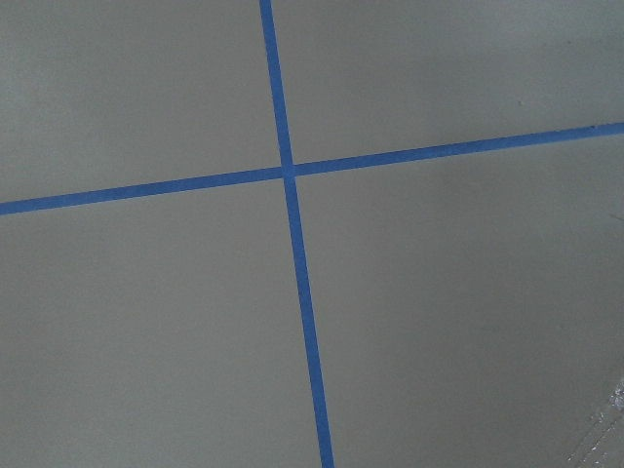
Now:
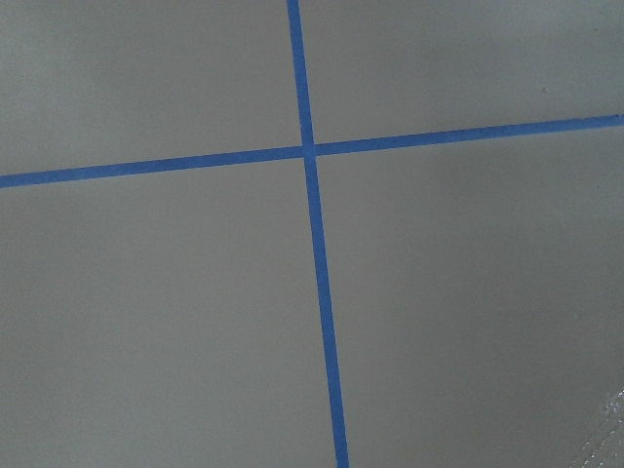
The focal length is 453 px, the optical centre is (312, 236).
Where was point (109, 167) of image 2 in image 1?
[98, 192]
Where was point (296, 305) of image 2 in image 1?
[280, 322]
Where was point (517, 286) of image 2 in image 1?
[496, 298]
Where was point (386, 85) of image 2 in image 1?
[362, 104]
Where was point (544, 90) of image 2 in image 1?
[519, 104]
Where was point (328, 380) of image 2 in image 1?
[312, 394]
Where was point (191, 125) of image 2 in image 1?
[175, 149]
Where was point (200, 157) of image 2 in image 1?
[184, 180]
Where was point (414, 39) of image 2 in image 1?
[389, 59]
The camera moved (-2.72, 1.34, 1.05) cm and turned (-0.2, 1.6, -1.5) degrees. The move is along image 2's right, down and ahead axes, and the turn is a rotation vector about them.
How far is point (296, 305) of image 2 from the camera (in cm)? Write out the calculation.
In image 1: (280, 322)
Lens distortion: small
Corrected for the turn = (280, 322) rotated by (0.2, -1.6, 1.5) degrees = (265, 320)
Parallax in x = 265 - 296 = -31 px
Pixels from centre = 265 - 312 = -47 px
Depth = (focal length * move right - pixels from centre * move ahead) / parallax = (453 * (-2.72) - (-47) * 1.05) / (-31) = (-1232.16 - (-49.35)) / (-31) = -1182.81 / (-31) = 38.2 cm
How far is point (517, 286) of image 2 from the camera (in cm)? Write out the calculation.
In image 1: (496, 298)
Lens distortion: small
Corrected for the turn = (496, 298) rotated by (0.2, -1.6, 1.5) degrees = (480, 300)
Parallax in x = 480 - 517 = -37 px
Pixels from centre = 480 - 312 = 168 px
Depth = (focal length * move right - pixels from centre * move ahead) / parallax = (453 * (-2.72) - 168 * 1.05) / (-37) = (-1232.16 - 176.4) / (-37) = -1408.56 / (-37) = 38.1 cm
